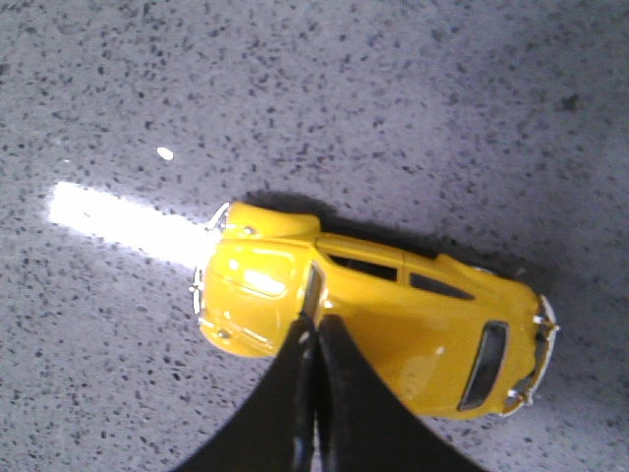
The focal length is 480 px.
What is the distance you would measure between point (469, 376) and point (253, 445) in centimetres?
8.0

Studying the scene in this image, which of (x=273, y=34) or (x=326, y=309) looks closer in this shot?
(x=326, y=309)

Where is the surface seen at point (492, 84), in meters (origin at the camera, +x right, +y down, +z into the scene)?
(0.056, -0.045, 0.156)

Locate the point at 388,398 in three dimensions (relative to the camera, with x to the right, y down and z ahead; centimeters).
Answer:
(1.2, 2.9, 8.1)

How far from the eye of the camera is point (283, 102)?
6.44 inches

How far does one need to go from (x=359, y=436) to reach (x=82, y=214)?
0.144 metres

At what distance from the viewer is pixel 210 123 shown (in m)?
0.167

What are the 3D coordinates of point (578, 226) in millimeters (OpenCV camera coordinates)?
(84, 0, 157)

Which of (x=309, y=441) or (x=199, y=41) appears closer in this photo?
(x=309, y=441)

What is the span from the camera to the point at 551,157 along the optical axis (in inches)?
6.14

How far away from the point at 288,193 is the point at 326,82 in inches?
1.55

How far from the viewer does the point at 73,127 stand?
0.173 meters

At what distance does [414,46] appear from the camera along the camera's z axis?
0.157 metres

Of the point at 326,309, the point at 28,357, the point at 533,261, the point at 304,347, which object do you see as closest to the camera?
the point at 304,347

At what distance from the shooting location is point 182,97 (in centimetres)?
16.7

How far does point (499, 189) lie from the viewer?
15.9 cm

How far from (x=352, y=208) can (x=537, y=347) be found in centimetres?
7.0

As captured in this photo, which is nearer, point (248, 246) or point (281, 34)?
point (248, 246)

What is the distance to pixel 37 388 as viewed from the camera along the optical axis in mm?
185

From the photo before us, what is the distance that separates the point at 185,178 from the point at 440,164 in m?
0.088

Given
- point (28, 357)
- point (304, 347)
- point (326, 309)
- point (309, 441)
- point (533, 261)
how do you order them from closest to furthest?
1. point (309, 441)
2. point (304, 347)
3. point (326, 309)
4. point (533, 261)
5. point (28, 357)

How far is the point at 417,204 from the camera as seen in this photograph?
162mm

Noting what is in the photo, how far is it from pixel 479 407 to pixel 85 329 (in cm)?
13.9
